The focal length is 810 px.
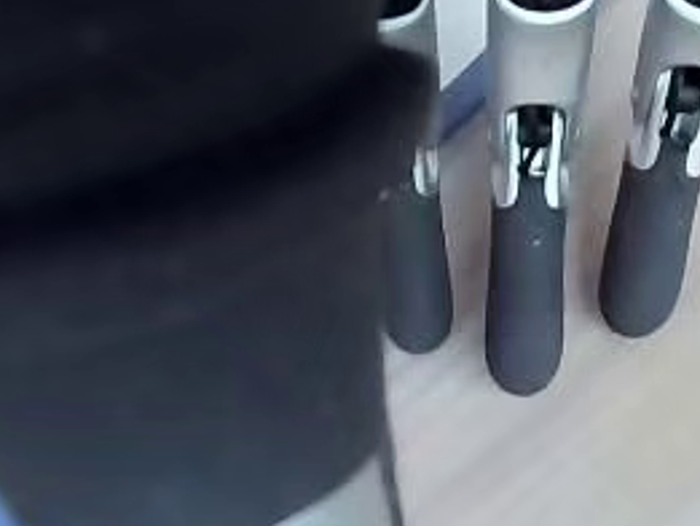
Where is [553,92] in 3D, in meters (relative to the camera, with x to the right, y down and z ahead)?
(0.028, -0.023, 0.113)

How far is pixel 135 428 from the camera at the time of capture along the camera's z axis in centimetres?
4.9

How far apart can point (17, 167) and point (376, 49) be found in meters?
0.02

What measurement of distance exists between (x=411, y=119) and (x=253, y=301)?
1.6cm

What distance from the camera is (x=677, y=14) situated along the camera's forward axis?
111 mm

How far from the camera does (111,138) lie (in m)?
0.04

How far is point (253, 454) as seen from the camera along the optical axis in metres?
0.05

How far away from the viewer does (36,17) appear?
4.1 centimetres

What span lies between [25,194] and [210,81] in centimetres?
1.1

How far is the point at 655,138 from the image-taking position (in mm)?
115

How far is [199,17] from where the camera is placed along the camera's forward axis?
43 mm

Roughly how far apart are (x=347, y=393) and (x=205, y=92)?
0.071ft

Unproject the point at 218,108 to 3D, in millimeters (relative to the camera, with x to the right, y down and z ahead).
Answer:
(-7, -8, 45)

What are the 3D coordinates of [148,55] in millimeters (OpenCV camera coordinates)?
(-10, -10, 43)

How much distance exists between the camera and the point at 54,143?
44 millimetres

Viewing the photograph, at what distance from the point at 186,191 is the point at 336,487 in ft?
0.08

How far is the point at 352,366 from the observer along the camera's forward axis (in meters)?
0.06

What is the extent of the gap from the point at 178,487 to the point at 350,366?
1.4 cm
